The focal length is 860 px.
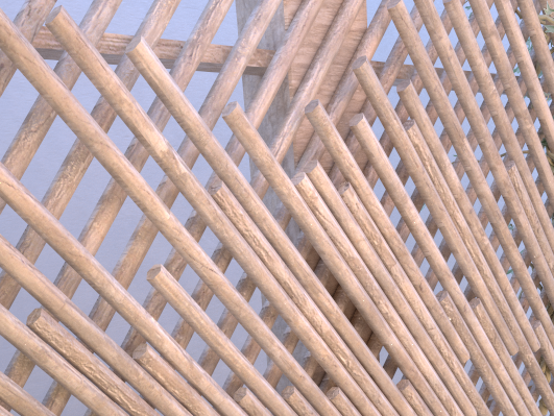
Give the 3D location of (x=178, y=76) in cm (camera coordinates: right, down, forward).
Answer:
(-16, -19, 167)

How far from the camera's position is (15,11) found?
3.17 metres

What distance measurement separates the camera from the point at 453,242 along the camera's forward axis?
7.09ft

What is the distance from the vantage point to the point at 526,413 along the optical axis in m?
2.41

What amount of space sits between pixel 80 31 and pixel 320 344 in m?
0.68

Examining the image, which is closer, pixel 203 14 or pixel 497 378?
pixel 203 14

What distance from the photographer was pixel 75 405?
311 cm

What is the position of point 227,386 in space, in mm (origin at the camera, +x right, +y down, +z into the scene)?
(-94, 310, 1693)

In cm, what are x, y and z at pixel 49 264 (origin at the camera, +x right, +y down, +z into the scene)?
(-76, 17, 312)

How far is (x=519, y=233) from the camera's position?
2416mm

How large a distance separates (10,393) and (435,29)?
1.25 meters

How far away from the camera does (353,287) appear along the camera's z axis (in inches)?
74.1

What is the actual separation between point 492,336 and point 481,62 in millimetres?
589

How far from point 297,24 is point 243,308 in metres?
0.54

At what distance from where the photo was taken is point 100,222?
1516mm

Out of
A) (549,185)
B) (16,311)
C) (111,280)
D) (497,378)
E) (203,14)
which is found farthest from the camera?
(16,311)

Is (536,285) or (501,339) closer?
(501,339)

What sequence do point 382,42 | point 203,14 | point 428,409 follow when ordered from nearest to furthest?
point 203,14 < point 428,409 < point 382,42

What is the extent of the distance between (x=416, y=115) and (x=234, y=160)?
50 centimetres

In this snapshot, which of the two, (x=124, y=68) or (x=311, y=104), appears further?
(x=311, y=104)

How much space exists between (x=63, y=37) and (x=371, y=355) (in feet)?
2.80

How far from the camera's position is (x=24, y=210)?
53.2 inches

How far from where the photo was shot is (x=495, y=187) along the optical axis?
2423 millimetres
